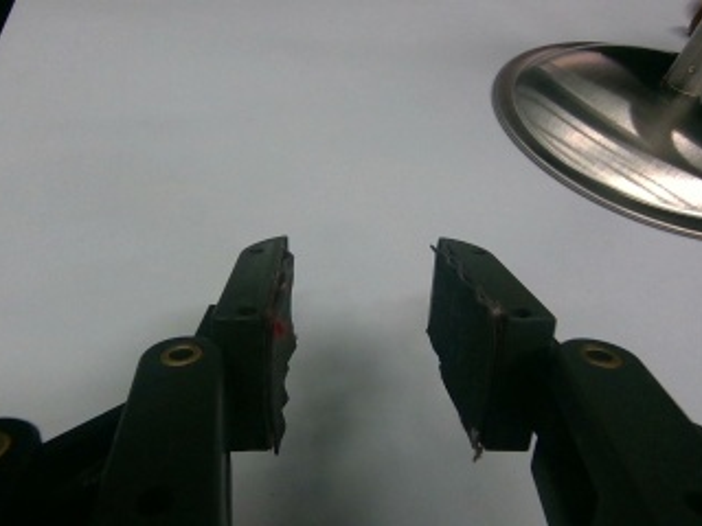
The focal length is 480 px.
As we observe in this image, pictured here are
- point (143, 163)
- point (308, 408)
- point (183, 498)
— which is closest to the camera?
point (183, 498)

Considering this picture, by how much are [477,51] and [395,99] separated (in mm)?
70

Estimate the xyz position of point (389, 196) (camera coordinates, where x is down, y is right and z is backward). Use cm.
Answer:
(-2.5, 1.4, -17.8)

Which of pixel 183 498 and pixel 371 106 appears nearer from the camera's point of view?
pixel 183 498

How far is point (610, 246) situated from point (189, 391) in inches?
6.26

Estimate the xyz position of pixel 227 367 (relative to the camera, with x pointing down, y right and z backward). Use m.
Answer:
(0.016, -0.019, -0.072)

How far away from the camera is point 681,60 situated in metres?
0.207

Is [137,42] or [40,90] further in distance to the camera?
[137,42]

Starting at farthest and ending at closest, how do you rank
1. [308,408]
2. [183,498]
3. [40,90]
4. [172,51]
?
1. [172,51]
2. [40,90]
3. [308,408]
4. [183,498]

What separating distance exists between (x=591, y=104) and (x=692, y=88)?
0.037 meters

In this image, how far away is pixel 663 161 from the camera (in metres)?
0.198

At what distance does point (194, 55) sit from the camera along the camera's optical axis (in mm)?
232

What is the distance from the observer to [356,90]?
22.3cm

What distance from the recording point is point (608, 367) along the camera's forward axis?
0.221 feet

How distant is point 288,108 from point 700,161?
0.170 m

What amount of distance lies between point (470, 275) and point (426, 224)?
87mm

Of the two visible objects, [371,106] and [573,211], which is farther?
[371,106]

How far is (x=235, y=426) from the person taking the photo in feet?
0.241

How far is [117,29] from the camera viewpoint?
0.243 m

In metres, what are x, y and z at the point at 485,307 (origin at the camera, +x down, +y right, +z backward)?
(0.007, 0.021, -0.076)

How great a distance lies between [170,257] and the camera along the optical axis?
14.9 centimetres

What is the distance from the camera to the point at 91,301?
0.445 ft

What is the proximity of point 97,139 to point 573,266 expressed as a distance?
184mm
